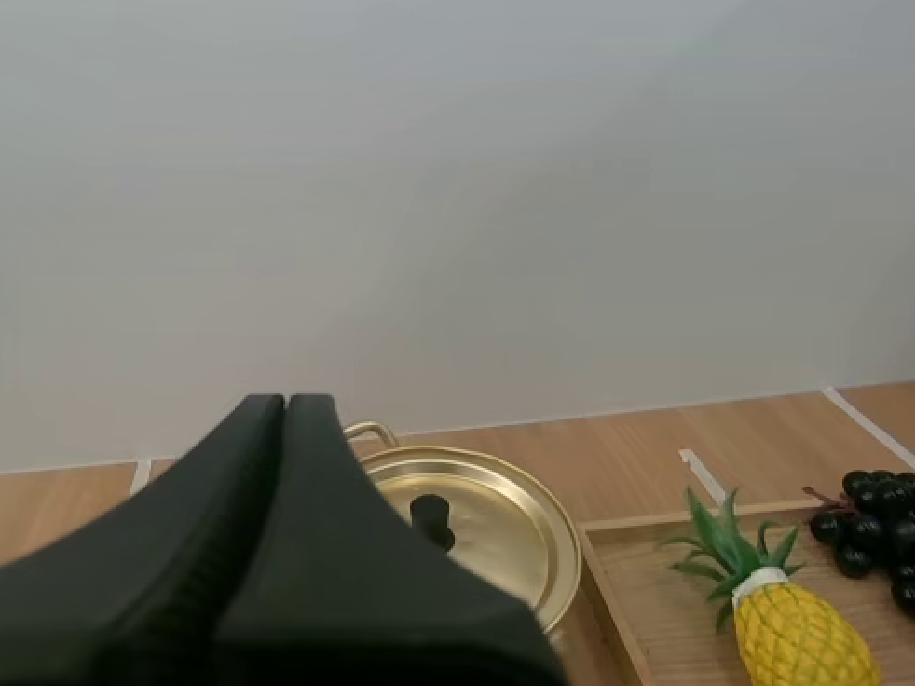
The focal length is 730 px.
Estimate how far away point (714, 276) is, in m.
0.599
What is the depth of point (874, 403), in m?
0.627
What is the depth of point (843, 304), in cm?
62.1
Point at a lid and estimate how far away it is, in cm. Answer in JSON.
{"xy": [509, 530], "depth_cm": 42.7}
